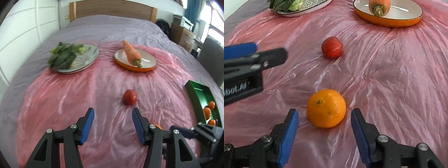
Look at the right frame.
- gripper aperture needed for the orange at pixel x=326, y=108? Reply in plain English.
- The orange at pixel x=326, y=108 is roughly 1.8 inches across.
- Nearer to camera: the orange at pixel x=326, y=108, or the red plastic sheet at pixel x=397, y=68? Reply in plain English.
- Between the orange at pixel x=326, y=108 and the red plastic sheet at pixel x=397, y=68, the one closer to the camera is the orange.
